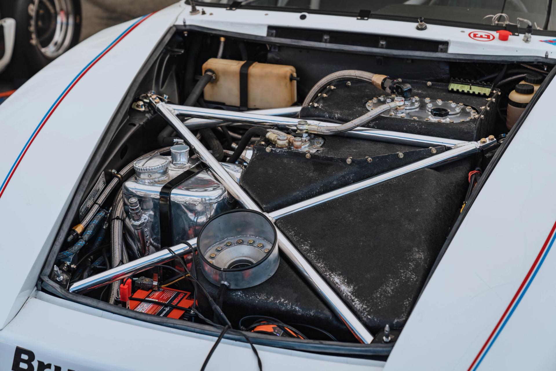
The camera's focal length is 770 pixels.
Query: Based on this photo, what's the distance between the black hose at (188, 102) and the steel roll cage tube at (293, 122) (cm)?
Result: Best guess: 41.2 centimeters.
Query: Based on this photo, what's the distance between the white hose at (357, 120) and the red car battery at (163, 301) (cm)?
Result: Best guess: 67.7 centimeters.
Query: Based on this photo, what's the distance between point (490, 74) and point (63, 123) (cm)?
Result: Best guess: 123.0 centimeters.
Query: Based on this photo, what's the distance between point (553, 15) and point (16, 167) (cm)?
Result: Best guess: 160.0 centimeters.
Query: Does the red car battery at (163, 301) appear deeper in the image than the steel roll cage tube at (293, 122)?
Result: No
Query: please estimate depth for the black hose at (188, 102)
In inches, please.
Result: Depth: 91.6 inches.
